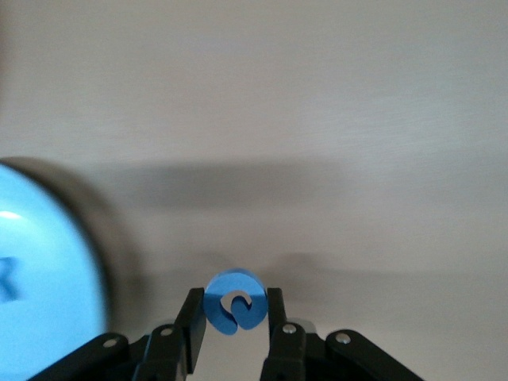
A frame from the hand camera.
Input: How wide do my fingers need to spread to hold the blue curled letter seen at (246, 315)? Answer in centimeters.
Output: 3.0 centimeters.
Input: please estimate depth for the blue curled letter seen at (246, 315)
Answer in centimeters.
Output: 14.4 centimeters.
